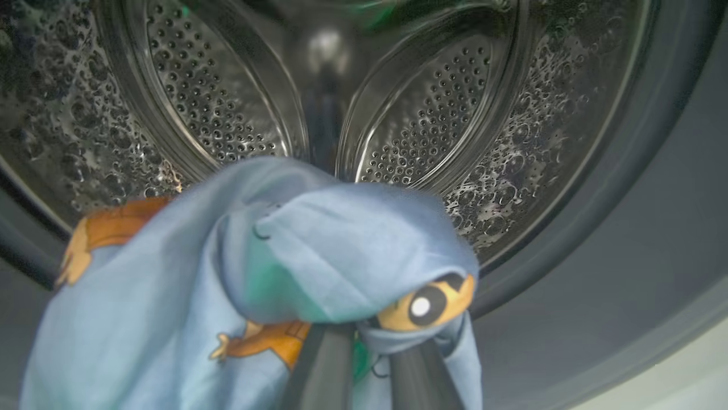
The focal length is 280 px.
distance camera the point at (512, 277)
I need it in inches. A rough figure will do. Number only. 8
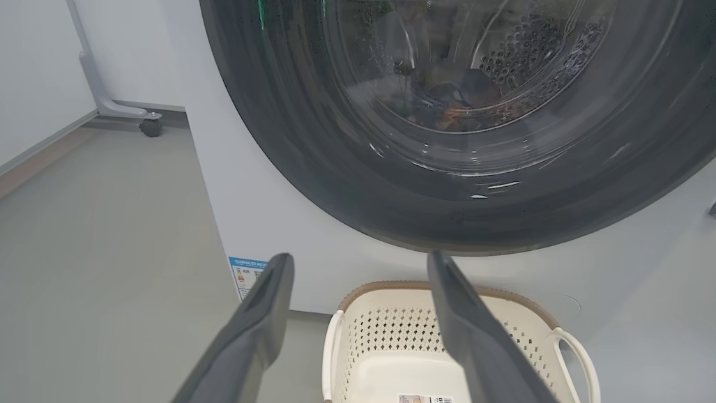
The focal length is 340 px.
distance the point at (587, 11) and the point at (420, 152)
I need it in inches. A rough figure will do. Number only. 7
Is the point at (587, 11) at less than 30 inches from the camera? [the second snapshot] yes
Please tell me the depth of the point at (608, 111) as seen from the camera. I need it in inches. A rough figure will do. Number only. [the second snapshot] 12
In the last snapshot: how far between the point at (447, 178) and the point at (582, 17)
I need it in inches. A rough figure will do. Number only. 7
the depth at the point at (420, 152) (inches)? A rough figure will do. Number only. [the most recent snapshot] 14
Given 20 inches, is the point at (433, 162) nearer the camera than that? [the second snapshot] yes
